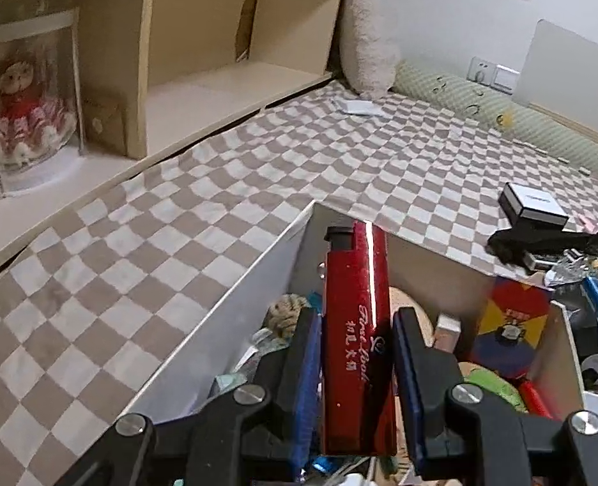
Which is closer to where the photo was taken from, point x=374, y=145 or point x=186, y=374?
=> Point x=186, y=374 is nearer the lens.
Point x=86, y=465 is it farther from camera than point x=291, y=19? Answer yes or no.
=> no
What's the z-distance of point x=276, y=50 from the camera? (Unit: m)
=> Roughly 1.042 m.
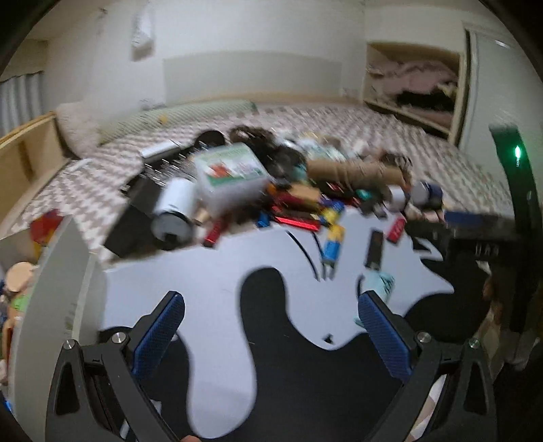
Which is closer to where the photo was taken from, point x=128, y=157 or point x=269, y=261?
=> Point x=269, y=261 is nearer the lens.
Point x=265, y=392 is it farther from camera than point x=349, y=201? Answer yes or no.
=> no
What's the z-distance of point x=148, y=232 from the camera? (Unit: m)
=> Roughly 0.269 m.
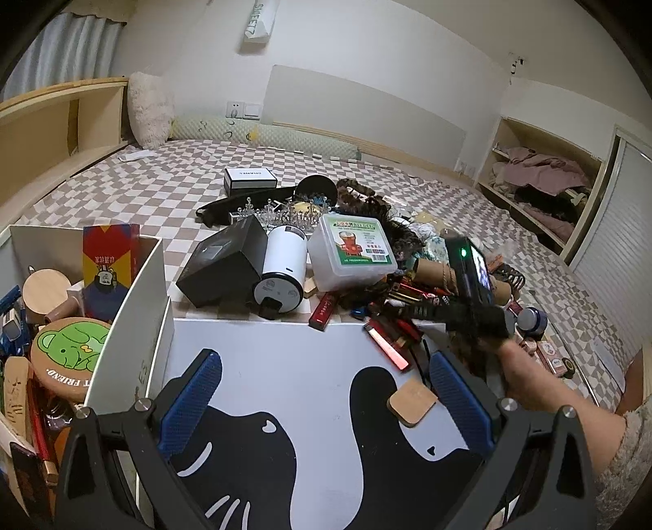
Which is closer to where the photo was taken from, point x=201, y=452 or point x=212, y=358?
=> Point x=212, y=358 is nearer the lens.
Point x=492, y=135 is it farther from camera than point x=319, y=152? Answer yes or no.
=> yes
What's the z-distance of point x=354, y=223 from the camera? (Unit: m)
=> Roughly 0.341 m.
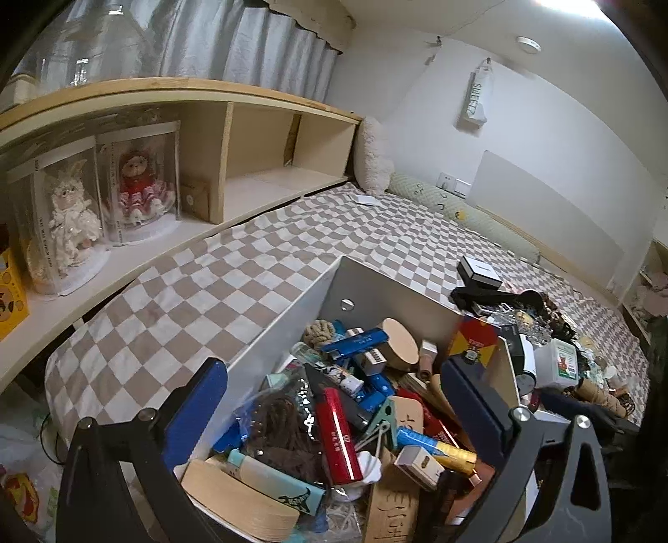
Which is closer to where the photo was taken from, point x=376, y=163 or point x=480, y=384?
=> Point x=480, y=384 is nearer the lens.
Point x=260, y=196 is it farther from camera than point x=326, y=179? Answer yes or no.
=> no
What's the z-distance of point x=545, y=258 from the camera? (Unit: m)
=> Roughly 1.057 m.
